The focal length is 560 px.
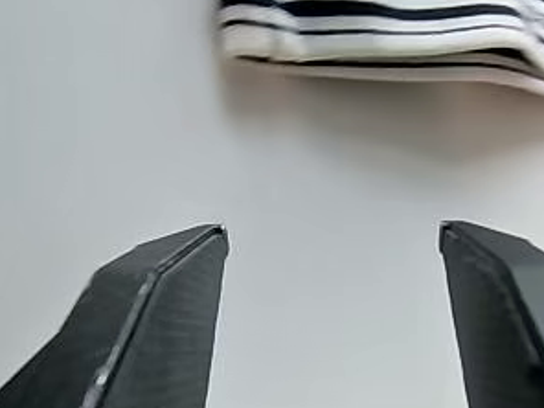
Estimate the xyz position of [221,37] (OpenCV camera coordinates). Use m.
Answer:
(-0.012, -0.041, 0.139)

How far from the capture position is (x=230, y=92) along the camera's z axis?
13.9 centimetres

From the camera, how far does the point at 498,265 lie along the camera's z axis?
0.070 meters

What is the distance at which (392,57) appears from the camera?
150 mm

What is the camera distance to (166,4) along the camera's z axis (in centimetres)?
13.6

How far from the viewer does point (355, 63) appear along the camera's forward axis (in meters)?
0.148

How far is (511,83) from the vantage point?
0.578 feet

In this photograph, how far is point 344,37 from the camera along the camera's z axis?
0.144m

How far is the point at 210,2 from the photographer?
13.9cm

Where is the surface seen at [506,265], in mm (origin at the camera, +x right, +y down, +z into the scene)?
(30, 8, 69)

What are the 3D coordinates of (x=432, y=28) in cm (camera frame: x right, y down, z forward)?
(4.6, -5.0, 15.4)

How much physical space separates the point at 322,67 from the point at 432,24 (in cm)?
3.7

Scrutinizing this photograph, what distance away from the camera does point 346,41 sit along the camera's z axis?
14.4cm
